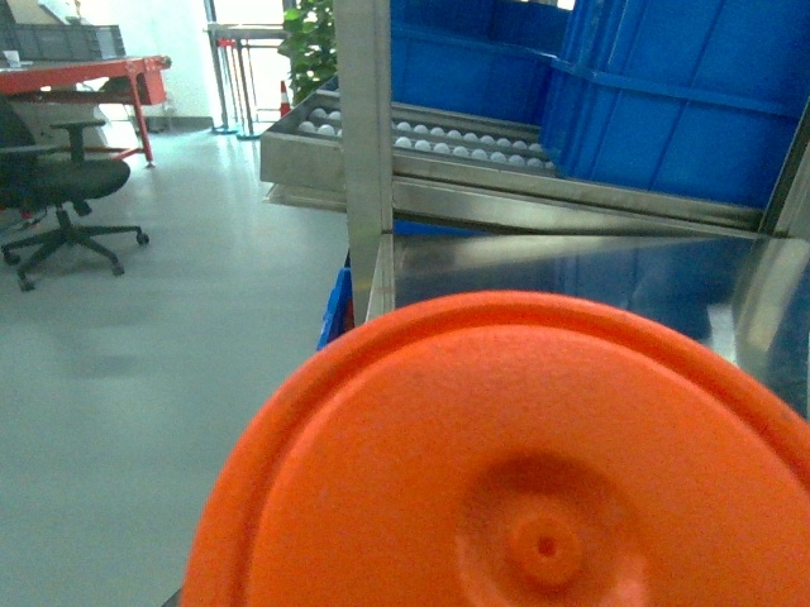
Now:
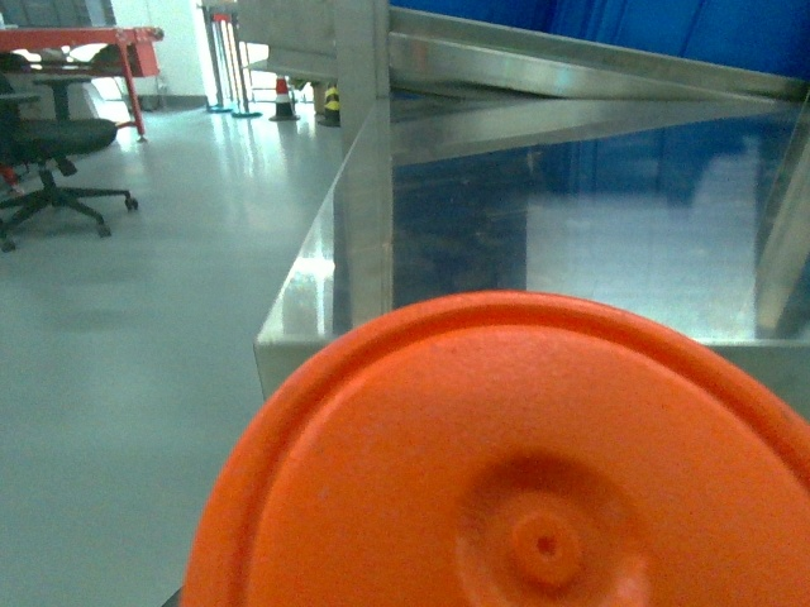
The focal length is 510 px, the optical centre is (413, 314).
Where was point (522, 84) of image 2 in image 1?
[509, 220]
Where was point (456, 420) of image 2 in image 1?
moved
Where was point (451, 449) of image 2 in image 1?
moved
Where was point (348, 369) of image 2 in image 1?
on the gripper
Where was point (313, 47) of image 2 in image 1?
[325, 184]
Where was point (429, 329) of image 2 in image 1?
on the gripper
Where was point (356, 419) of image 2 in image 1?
moved
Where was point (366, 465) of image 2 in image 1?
moved
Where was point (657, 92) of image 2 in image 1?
[628, 224]
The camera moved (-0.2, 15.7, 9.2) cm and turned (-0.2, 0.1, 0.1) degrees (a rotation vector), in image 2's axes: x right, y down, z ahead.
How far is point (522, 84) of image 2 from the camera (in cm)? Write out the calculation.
Same point in image 1: (509, 220)
Lens distortion: small
Without the rotation = (509, 220) rotated by (0.2, -0.1, -0.1) degrees = (508, 218)
Parallax in y = 218 - 84 = 134 px
Pixels from centre = 218 - 314 = -96 px
Depth = (focal length * move down - pixels from centre * move ahead) / parallax = (510 * 15.7 - (-96) * 9.2) / 134 = (8007 - (-883.2)) / 134 = 8890.2 / 134 = 66.3 cm
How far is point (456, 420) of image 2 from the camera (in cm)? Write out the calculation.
Same point in image 1: it moved, so can't triangulate
Estimated depth ~ 7.0 cm
